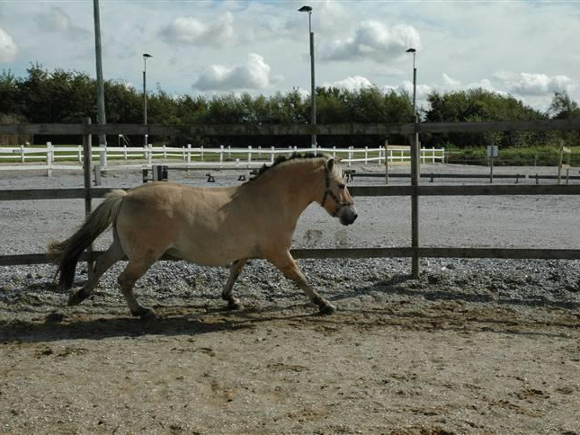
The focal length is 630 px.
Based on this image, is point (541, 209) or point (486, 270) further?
point (541, 209)

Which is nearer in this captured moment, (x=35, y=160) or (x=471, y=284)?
(x=471, y=284)

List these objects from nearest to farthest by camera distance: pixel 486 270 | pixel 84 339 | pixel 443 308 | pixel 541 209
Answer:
pixel 84 339 < pixel 443 308 < pixel 486 270 < pixel 541 209

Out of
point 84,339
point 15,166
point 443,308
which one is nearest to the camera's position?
point 84,339

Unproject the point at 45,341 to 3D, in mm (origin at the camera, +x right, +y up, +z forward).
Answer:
(-2083, -1053, 5399)

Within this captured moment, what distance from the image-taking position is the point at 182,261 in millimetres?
7870

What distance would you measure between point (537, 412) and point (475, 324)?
220 centimetres

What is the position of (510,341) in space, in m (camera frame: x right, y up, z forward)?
(1.86, -1.05, 5.37)

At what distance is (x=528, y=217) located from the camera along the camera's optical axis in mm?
13925

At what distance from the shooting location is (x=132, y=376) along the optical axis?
4371 millimetres

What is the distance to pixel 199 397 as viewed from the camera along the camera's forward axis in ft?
13.0

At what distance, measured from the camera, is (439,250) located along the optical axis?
7182mm

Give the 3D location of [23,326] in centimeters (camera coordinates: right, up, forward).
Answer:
(-248, -102, 589)

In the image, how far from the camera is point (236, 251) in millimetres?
6213

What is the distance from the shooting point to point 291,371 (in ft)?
14.8

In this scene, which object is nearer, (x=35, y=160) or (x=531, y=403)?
(x=531, y=403)

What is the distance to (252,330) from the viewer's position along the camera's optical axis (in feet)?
18.9

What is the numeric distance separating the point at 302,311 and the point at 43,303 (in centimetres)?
271

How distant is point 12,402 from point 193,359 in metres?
1.36

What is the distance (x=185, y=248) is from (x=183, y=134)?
5.54 ft

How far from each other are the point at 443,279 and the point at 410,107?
199 feet

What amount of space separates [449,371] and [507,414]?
811 millimetres

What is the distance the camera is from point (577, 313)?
6.40 m
